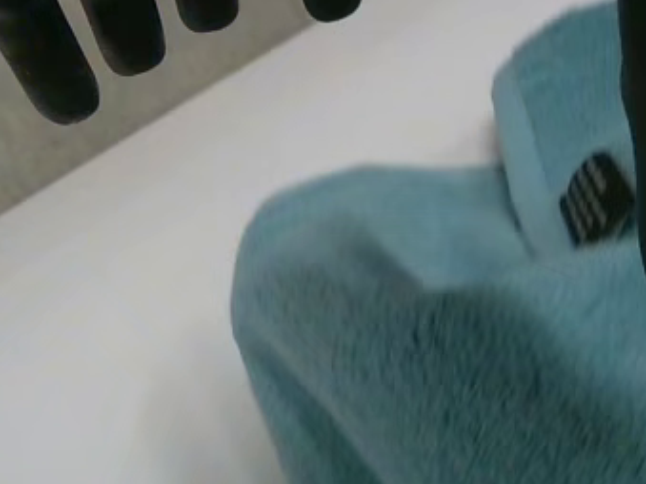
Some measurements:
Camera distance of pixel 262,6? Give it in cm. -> Approximately 72.4 cm
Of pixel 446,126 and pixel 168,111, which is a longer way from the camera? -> Pixel 168,111
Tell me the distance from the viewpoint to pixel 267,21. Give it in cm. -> Approximately 73.1 cm
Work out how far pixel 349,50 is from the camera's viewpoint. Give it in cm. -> Approximately 66.0 cm
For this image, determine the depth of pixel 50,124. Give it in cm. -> Approximately 68.8 cm
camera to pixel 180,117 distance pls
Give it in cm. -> Approximately 69.7 cm
